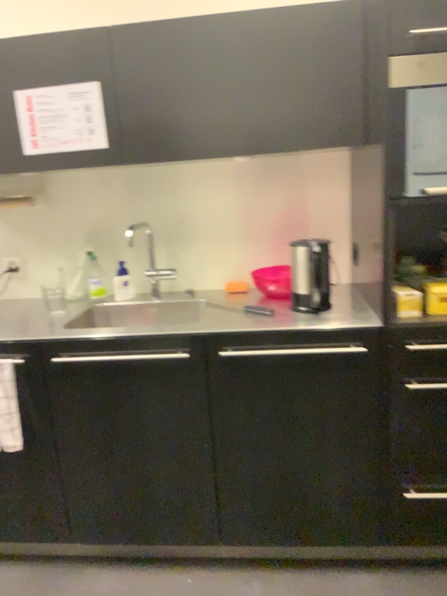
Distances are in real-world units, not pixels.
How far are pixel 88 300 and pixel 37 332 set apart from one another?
0.47 m

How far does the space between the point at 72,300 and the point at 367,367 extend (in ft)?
4.32

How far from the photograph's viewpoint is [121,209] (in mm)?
2143

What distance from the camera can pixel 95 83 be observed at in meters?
1.69

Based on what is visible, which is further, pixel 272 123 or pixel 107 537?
pixel 107 537

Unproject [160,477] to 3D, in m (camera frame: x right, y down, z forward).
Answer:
(-0.21, 0.64, 1.73)

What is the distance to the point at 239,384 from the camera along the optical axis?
1.61 m

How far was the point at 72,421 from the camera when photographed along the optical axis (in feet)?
5.63

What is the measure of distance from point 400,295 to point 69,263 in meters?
1.39

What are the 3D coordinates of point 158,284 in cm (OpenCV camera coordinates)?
(-28, -3, 218)

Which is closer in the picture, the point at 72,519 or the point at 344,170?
the point at 72,519

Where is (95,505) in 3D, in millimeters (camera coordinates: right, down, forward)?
(-456, 767, 1792)

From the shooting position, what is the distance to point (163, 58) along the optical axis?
64.9 inches

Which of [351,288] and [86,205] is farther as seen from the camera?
[86,205]

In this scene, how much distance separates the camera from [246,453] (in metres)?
1.67

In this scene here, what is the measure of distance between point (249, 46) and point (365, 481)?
1.48 m

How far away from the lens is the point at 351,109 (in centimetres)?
161

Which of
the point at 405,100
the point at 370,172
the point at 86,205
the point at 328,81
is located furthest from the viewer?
the point at 86,205

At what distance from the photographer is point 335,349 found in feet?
5.09

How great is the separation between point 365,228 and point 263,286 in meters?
0.48

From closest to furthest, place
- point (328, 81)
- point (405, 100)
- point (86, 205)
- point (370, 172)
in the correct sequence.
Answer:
point (405, 100)
point (328, 81)
point (370, 172)
point (86, 205)

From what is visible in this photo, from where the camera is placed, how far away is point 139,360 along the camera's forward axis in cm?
163

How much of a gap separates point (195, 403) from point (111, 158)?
888mm
